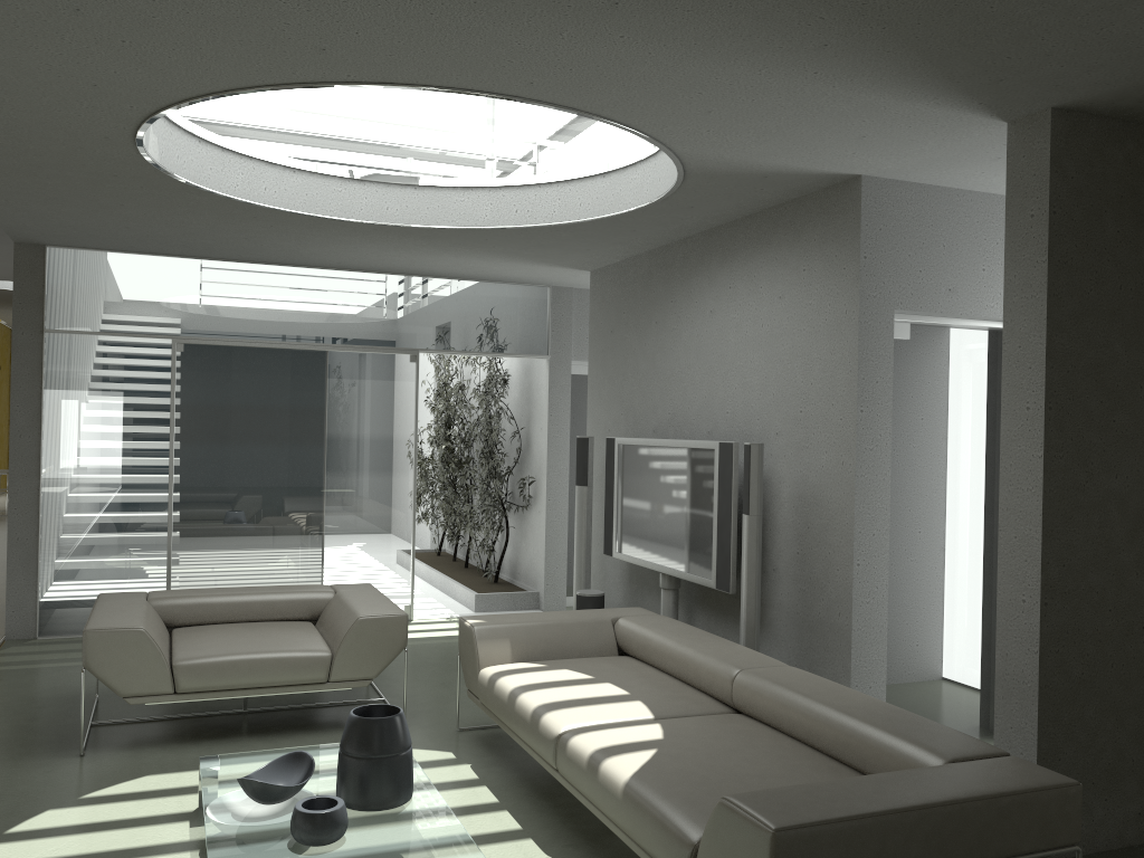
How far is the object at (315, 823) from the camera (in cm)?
313.0
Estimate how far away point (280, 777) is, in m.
3.389
